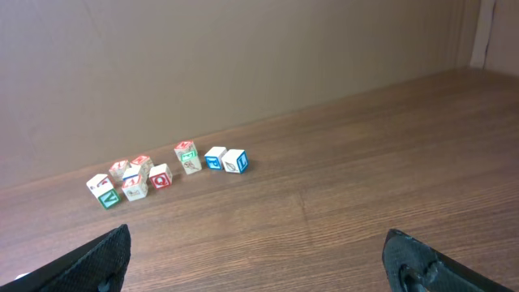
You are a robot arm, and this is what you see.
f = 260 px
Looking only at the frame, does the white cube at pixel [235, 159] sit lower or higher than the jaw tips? higher
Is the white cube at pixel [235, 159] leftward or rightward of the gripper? left
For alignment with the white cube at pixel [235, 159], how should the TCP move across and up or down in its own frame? left: 1.5in and down: 5.2in
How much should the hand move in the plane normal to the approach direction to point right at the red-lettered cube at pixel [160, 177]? left: 6.7in and down: 6.8in
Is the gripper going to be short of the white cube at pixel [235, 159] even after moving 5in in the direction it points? yes
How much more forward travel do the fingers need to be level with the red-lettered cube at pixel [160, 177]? approx. 12.7in
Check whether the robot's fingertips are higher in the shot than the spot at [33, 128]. no
